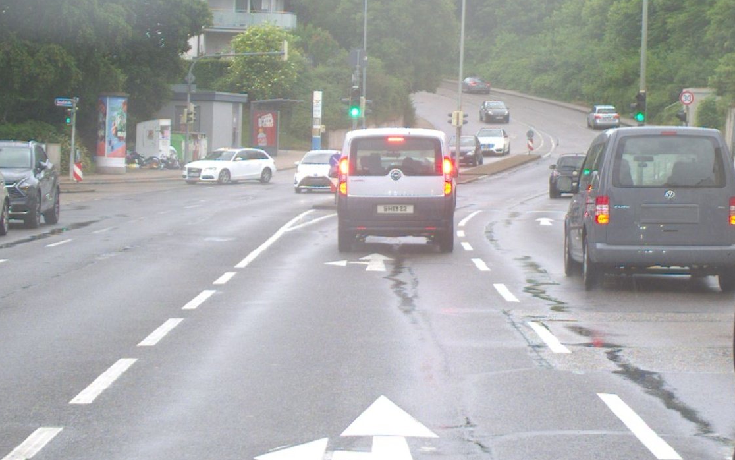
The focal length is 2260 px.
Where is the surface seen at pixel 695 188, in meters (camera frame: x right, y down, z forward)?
(3.51, -0.44, 24.13)

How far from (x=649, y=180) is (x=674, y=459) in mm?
13066

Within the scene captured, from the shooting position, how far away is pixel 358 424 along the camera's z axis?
12.5 meters

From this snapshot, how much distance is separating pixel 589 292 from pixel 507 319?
4.39 m

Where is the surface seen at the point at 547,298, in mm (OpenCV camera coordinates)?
(1852, 706, 23232)

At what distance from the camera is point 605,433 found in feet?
40.5

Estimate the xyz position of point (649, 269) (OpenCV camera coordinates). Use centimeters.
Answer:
(312, 44, 2495)

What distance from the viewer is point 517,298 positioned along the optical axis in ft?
76.1

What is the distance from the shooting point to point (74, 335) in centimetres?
1831

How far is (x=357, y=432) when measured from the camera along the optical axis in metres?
12.3

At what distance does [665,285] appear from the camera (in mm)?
24521

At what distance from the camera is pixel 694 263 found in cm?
2407

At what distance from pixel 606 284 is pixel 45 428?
1302 cm

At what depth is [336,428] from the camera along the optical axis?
12.3 metres

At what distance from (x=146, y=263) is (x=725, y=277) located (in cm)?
813

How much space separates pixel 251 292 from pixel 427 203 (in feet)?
30.9

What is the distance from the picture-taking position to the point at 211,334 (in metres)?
18.5
